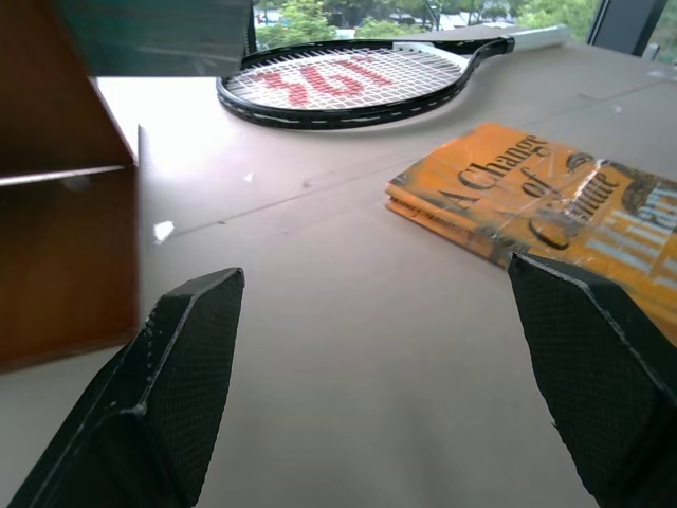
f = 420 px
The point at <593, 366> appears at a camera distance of 6.9 cm.
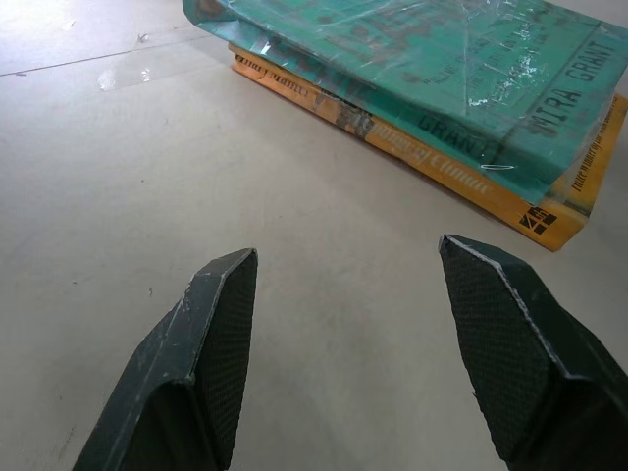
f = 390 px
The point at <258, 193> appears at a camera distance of 16.8 cm.
